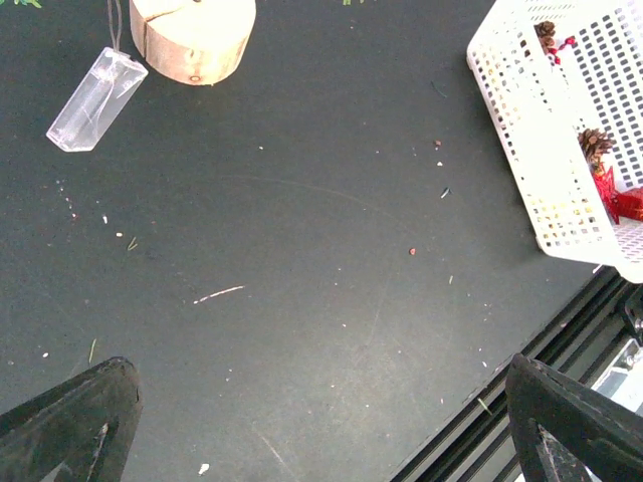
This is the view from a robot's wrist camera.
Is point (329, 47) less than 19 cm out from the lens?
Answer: Nope.
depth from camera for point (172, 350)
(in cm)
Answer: 29.8 cm.
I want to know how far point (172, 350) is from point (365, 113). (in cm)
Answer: 28.8 cm.
